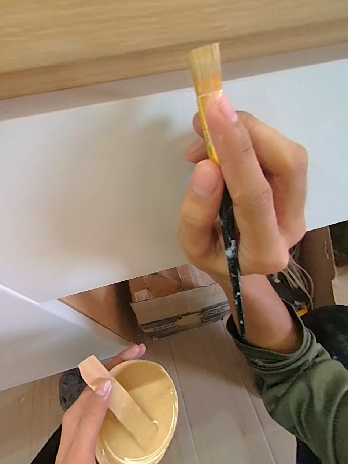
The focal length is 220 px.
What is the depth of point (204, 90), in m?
0.12
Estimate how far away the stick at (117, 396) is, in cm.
22.2
